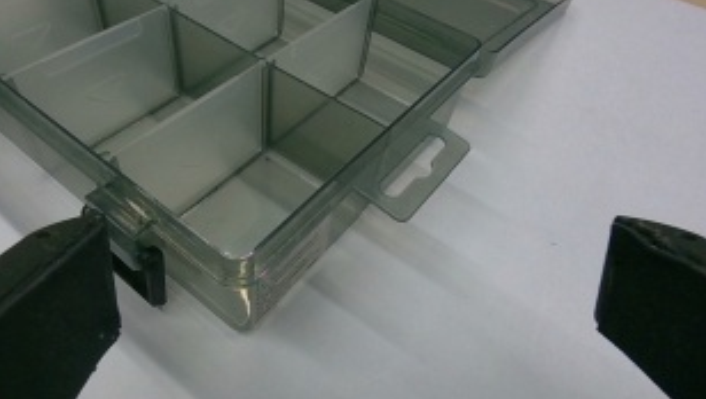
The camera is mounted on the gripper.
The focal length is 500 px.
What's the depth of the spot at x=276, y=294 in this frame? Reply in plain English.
By my estimate, the spot at x=276, y=294 is 0.144 m from the camera.

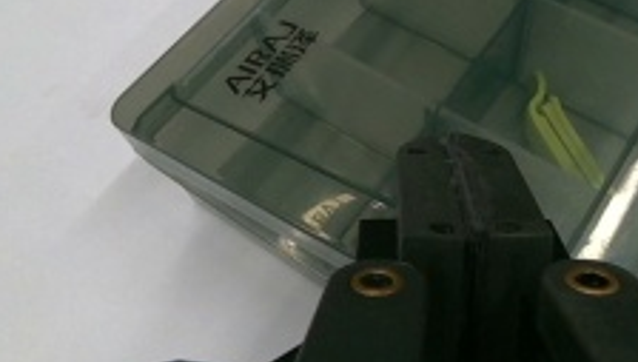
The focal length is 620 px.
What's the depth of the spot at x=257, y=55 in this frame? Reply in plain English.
By my estimate, the spot at x=257, y=55 is 0.172 m from the camera.

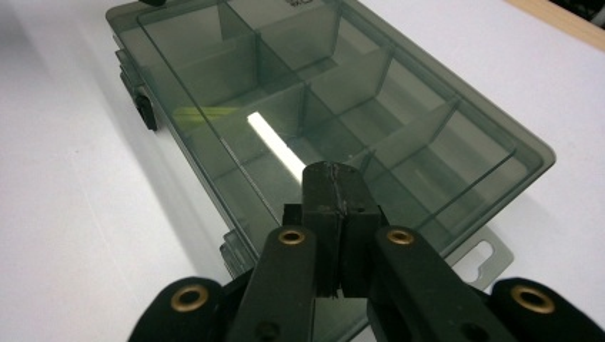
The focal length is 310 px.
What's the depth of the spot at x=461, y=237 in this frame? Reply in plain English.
By my estimate, the spot at x=461, y=237 is 0.115 m from the camera.

